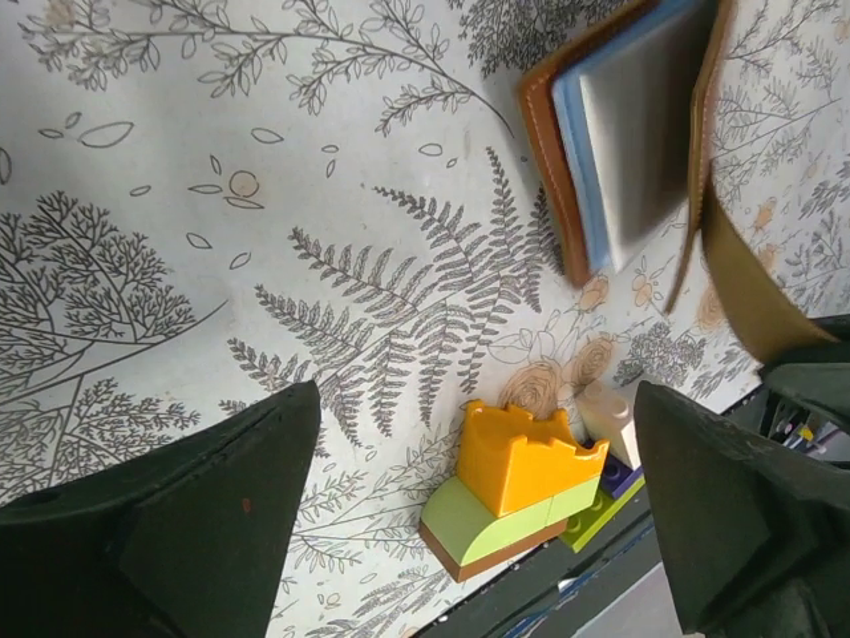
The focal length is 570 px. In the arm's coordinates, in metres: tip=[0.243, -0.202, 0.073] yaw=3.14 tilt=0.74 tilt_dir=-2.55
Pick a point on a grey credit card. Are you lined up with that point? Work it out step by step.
Grey credit card: pixel (646, 126)
Going straight down, the gripper lands at: (369, 311)
Gap right in the image ≈ 0.111 m
Gap up in the image ≈ 0.052 m
Image right, in the arm's axes = (cos(yaw), sin(yaw)) = (cos(3.14), sin(3.14)) = (-1.000, 0.002)
Image up, in the arm's axes = (-sin(yaw), cos(yaw)) = (-0.002, -1.000)
Move = gap right · image right + gap up · image up = 0.111 · (-1.000, 0.002) + 0.052 · (-0.002, -1.000) = (-0.111, -0.052) m
New position = tip + move = (0.243, -0.202) + (-0.111, -0.052) = (0.132, -0.254) m
Length of the move = √((-0.111)² + (-0.052)²) = 0.123 m
Lined up (within 0.02 m)? 0.123 ≥ 0.02, so no
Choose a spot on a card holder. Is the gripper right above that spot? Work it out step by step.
Card holder: pixel (553, 146)
Going straight down, the gripper lands at: (369, 311)
Gap right in the image ≈ 0.066 m
Gap up in the image ≈ 0.049 m
Image right, in the arm's axes = (cos(yaw), sin(yaw)) = (cos(3.14), sin(3.14)) = (-1.000, 0.002)
Image up, in the arm's axes = (-sin(yaw), cos(yaw)) = (-0.002, -1.000)
Move = gap right · image right + gap up · image up = 0.066 · (-1.000, 0.002) + 0.049 · (-0.002, -1.000) = (-0.066, -0.049) m
New position = tip + move = (0.243, -0.202) + (-0.066, -0.049) = (0.177, -0.251) m
Length of the move = √((-0.066)² + (-0.049)²) = 0.082 m
Lined up (within 0.02 m)? 0.082 ≥ 0.02, so no
